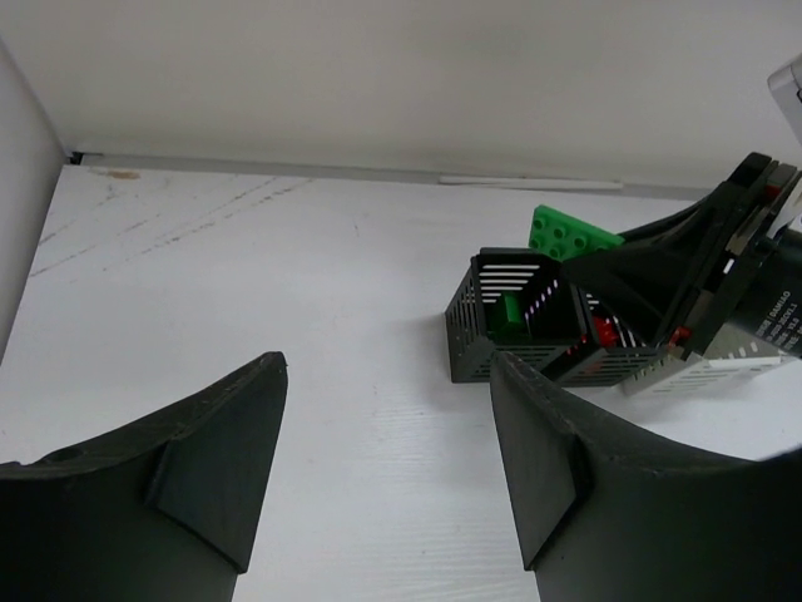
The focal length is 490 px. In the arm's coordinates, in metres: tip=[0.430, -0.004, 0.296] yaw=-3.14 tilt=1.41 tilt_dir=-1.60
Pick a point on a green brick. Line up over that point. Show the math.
Green brick: at (508, 315)
Spot straight below the gripper: (339, 500)
Error right in the image ≈ 0.140 m
Error up in the image ≈ 0.154 m
Image right, in the arm's axes = (cos(yaw), sin(yaw)) = (cos(-3.14), sin(-3.14)) = (-1.000, -0.002)
Image up, in the arm's axes = (-sin(yaw), cos(yaw)) = (0.002, -1.000)
Move = error right × image right + error up × image up = 0.140 × (-1.000, -0.002) + 0.154 × (0.002, -1.000) = (-0.140, -0.154) m
Goal = tip + move = (0.430, -0.004) + (-0.140, -0.154) = (0.290, -0.158) m
Distance to move = √((-0.140)² + (-0.154)²) = 0.208 m
Lined up before moving (within 0.02 m)? 0.208 ≥ 0.02, so no
